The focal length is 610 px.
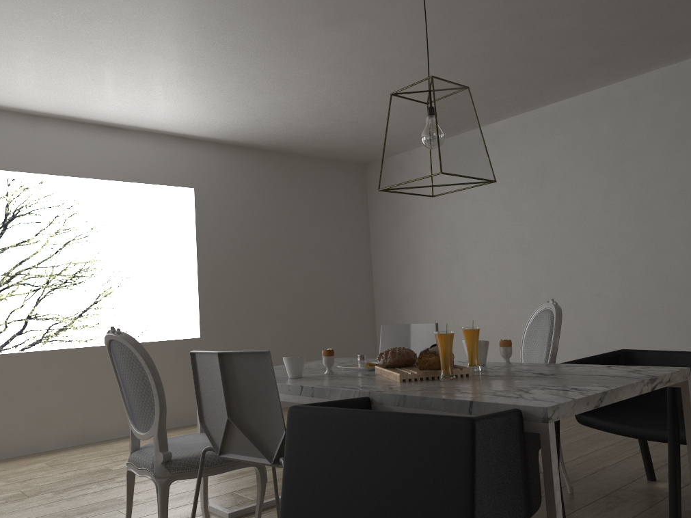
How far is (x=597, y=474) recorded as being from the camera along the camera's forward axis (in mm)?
2834

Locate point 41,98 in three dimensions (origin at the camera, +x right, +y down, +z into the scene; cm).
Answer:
(-203, -107, 405)

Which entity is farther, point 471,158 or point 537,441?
point 471,158

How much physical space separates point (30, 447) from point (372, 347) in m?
3.25

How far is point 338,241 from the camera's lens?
6.12m

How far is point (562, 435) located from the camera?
3676mm

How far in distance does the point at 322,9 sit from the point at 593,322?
3.01m

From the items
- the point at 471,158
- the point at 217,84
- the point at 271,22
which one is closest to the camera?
the point at 471,158

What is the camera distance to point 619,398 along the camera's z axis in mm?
1653

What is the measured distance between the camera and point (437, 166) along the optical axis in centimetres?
572

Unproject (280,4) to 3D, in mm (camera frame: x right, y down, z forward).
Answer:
(-323, -1268, 3022)

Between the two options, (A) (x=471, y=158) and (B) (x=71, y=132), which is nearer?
(A) (x=471, y=158)

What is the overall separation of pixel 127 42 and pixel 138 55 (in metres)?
0.17

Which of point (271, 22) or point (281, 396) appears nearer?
point (281, 396)

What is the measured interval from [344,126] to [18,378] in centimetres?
309

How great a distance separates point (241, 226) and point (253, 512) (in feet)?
10.4

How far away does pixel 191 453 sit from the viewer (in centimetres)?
209

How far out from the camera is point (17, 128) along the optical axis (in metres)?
4.29

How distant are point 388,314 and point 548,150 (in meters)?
2.30

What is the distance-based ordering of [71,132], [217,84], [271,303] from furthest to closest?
[271,303] → [71,132] → [217,84]

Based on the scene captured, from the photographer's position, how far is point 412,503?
134 cm

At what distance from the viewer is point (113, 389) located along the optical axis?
14.9 ft

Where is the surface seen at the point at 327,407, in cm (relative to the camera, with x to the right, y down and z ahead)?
(-5, 38, 156)
